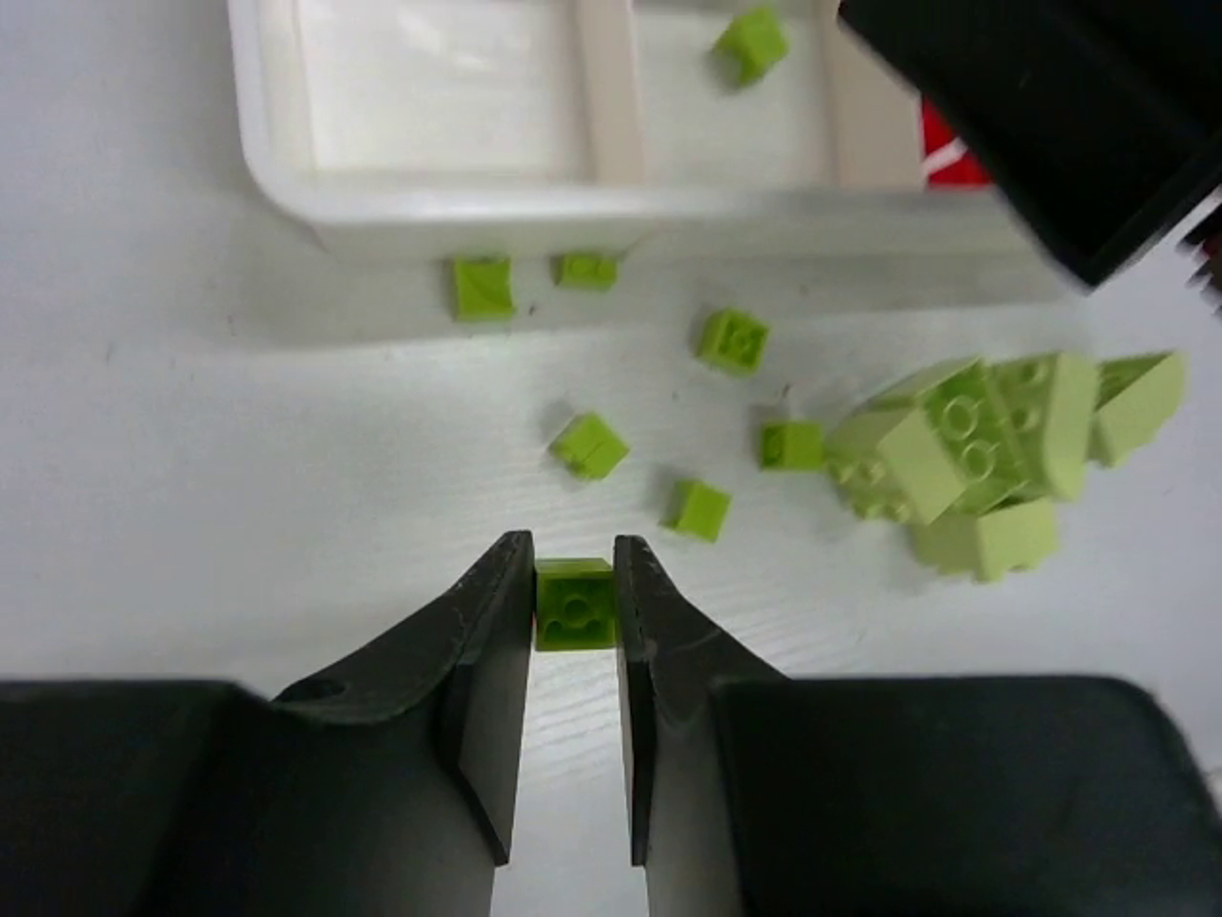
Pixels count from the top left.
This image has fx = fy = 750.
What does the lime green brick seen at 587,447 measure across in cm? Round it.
2
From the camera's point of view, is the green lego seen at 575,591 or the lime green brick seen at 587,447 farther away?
lime green brick
